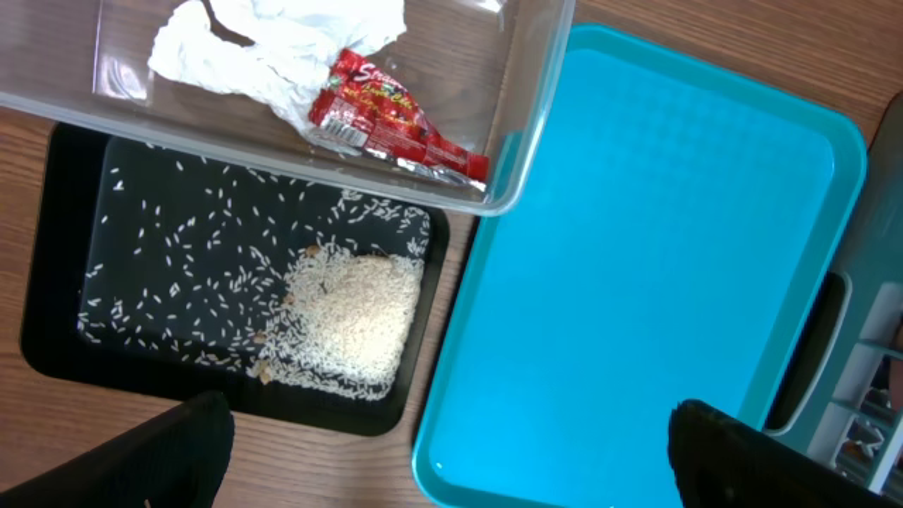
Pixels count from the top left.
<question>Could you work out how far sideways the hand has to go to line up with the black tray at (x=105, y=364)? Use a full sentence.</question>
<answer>Relative to the jaws, the side-to-side position of the black tray at (x=105, y=364) is 26.9 centimeters left.</answer>
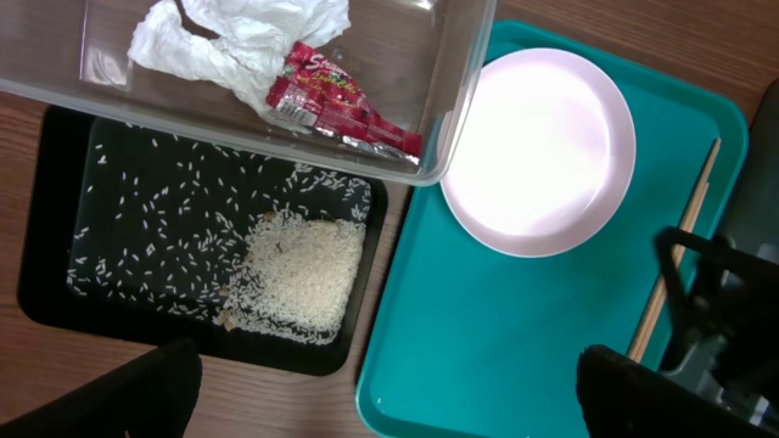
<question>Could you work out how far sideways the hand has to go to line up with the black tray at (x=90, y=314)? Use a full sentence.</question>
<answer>Relative to the jaws, the side-to-side position of the black tray at (x=90, y=314) is 26.9 centimeters left.</answer>
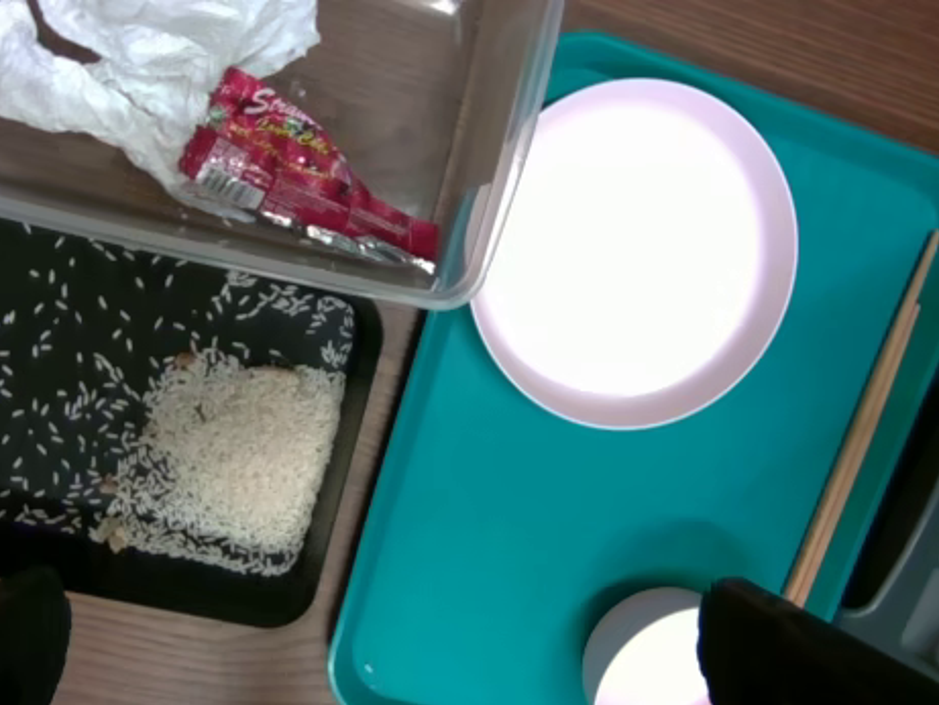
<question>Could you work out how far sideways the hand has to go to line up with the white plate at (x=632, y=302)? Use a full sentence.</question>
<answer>Relative to the jaws, the side-to-side position of the white plate at (x=632, y=302) is 13.9 centimeters right.</answer>
